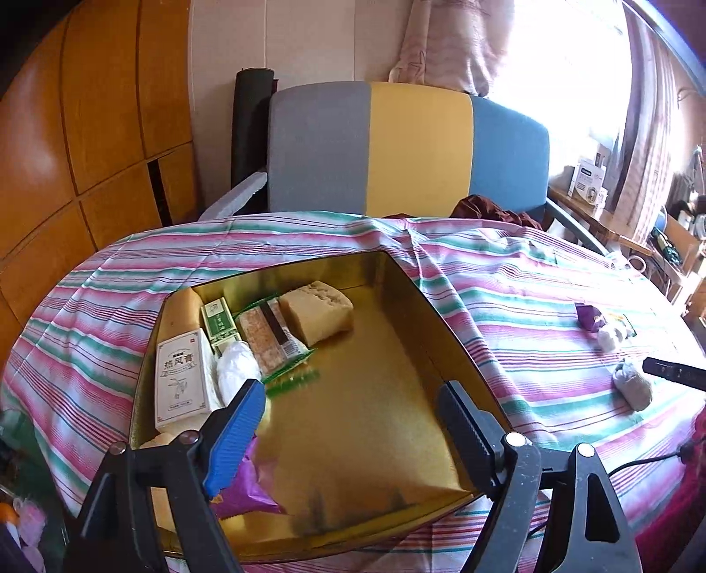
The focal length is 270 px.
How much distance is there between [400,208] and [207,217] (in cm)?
65.5

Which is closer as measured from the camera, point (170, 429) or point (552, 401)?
point (170, 429)

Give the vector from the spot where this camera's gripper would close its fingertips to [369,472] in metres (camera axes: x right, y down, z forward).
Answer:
(0.015, 0.094, 0.053)

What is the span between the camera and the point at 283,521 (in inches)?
5.88

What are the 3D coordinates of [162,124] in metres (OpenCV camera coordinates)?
(-0.805, -0.786, 0.739)

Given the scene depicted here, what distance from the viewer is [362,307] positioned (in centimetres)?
32.3

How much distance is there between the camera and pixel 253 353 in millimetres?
247

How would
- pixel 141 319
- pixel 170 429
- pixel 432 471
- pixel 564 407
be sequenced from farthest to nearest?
pixel 141 319, pixel 564 407, pixel 432 471, pixel 170 429

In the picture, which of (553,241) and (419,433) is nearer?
(419,433)

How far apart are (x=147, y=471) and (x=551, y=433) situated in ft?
0.963

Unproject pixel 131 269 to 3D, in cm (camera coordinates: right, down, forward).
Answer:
(-43.8, -7.7, 40.5)

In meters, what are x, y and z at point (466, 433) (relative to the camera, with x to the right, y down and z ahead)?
(0.039, 0.042, 0.078)

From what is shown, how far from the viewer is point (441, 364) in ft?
0.787

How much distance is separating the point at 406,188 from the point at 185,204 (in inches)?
38.94

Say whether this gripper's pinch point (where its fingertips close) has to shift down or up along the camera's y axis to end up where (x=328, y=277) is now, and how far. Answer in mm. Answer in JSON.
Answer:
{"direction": "up", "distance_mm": 71}

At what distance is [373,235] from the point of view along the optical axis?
435 millimetres

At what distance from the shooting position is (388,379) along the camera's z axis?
0.821 ft

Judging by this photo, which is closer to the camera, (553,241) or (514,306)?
(514,306)

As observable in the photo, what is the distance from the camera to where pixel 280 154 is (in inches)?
33.93

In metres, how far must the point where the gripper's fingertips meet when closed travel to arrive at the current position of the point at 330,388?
0.121

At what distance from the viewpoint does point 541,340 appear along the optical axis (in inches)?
11.18

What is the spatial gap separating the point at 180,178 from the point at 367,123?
2.819ft

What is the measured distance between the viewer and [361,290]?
1.122 feet

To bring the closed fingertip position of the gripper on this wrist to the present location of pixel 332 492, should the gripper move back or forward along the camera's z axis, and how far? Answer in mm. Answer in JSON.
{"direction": "forward", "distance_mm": 40}

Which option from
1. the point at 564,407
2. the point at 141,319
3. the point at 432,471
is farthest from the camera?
the point at 141,319

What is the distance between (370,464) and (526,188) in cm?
110.6

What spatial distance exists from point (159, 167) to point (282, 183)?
1.853 feet
